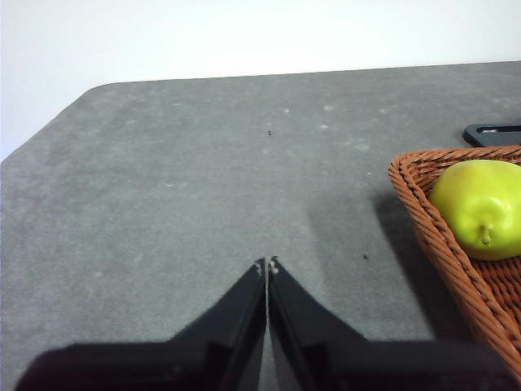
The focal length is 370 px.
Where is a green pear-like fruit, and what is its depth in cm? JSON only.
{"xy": [479, 207], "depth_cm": 23.3}
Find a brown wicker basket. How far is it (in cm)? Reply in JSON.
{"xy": [422, 195], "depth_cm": 25.4}
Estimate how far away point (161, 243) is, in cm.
32.4
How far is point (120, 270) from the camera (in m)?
0.300
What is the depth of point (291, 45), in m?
0.712
